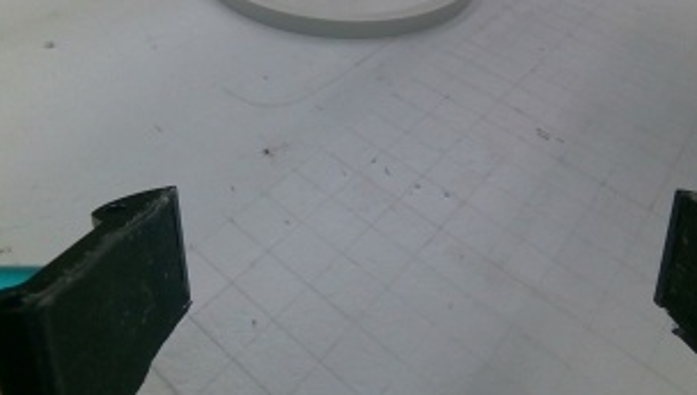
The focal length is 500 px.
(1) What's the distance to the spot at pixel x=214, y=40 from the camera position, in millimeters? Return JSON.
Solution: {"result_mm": 302}
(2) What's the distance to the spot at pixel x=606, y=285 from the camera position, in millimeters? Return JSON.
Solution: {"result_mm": 206}
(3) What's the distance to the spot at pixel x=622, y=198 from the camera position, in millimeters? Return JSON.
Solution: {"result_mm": 238}
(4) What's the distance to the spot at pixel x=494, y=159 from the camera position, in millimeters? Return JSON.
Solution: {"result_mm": 250}
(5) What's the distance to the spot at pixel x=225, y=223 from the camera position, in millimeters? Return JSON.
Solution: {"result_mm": 218}
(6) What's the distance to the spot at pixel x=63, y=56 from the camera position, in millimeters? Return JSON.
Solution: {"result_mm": 286}
